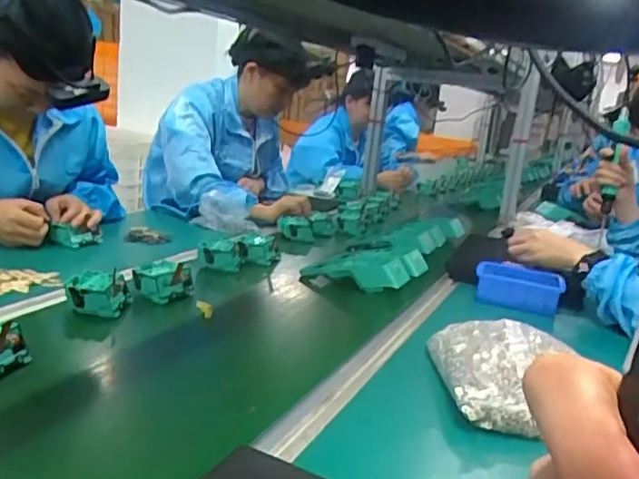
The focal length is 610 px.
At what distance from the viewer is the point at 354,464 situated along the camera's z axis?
1.865 ft

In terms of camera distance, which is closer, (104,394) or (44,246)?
(104,394)

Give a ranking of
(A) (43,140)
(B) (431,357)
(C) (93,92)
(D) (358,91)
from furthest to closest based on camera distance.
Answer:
(D) (358,91)
(A) (43,140)
(C) (93,92)
(B) (431,357)

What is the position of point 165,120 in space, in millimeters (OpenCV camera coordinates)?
(-380, -295, 1498)

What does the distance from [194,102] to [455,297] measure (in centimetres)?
81.8

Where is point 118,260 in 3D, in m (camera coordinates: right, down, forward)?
(-0.377, 0.040, 1.136)

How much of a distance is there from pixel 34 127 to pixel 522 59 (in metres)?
1.219

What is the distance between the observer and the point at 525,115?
1.883m

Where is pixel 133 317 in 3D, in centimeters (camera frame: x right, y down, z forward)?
(-25.9, 10.9, 84.5)

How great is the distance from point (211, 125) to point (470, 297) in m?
0.808

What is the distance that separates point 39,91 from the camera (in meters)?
1.005

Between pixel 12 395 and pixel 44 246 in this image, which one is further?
pixel 44 246

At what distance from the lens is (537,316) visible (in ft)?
3.407

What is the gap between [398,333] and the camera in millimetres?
881

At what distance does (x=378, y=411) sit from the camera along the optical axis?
66.3 centimetres

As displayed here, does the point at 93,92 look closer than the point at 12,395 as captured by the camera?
No

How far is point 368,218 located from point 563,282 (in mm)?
643

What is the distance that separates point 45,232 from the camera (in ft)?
3.481

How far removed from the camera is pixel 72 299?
81.7 cm

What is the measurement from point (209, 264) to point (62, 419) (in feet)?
1.637

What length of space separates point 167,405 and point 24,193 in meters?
0.688

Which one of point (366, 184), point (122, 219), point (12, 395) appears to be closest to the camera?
point (12, 395)

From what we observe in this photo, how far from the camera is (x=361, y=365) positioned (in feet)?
2.492
